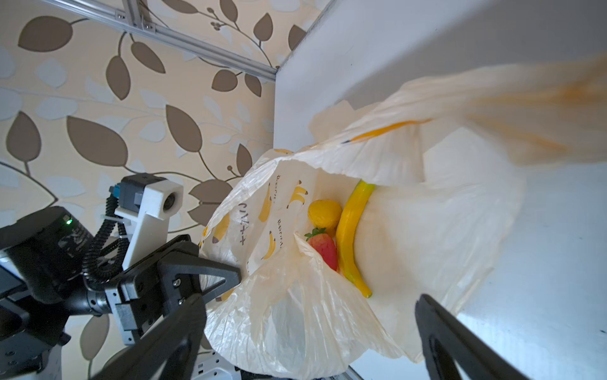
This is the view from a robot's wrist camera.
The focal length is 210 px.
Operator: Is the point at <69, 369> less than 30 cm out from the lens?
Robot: No
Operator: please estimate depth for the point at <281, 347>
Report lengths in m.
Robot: 0.198 m
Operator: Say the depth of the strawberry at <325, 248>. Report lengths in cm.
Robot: 37.2 cm
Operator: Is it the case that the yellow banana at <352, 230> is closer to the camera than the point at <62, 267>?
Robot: No
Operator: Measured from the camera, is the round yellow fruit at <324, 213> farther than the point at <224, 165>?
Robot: No
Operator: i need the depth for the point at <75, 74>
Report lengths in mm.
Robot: 561 mm
